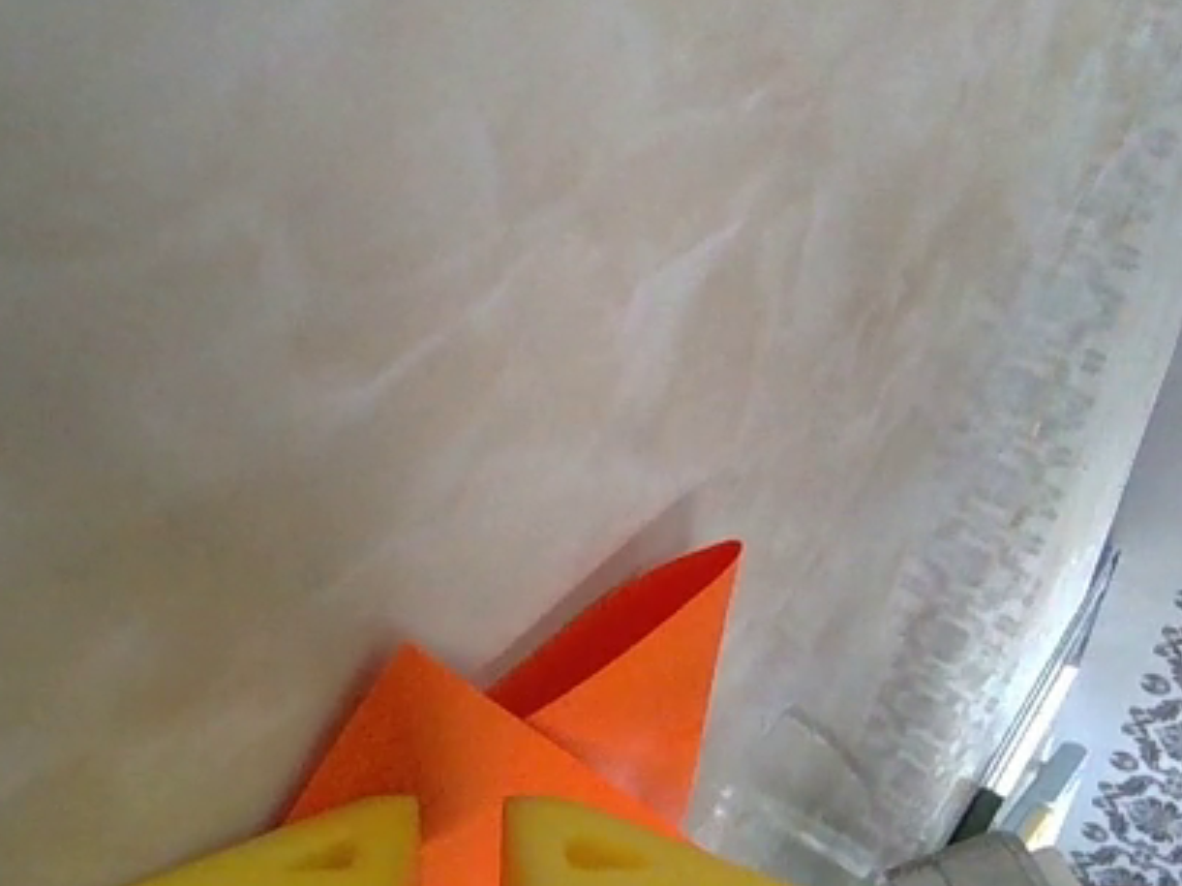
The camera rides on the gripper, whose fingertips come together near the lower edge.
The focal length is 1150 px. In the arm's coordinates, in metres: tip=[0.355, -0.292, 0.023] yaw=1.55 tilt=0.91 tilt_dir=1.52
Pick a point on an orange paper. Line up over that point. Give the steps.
Orange paper: at (599, 721)
Where the gripper would land: (443, 842)
Gap right in the image ≈ 0.024 m
Gap up in the image ≈ -0.004 m
Image right, in the arm's axes = (cos(yaw), sin(yaw)) = (cos(1.55), sin(1.55)) = (0.021, 1.000)
Image up, in the arm's axes = (-sin(yaw), cos(yaw)) = (-1.000, 0.021)
Move = gap right × image right + gap up × image up = 0.024 × (0.021, 1.000) + (-0.004) × (-1.000, 0.021) = (0.005, 0.024) m
New position = tip + move = (0.355, -0.292) + (0.005, 0.024) = (0.360, -0.268) m
Distance to move = √(0.005² + 0.024²) = 0.025 m
Already lined up (within 0.02 m)? 0.025 ≥ 0.02, so no
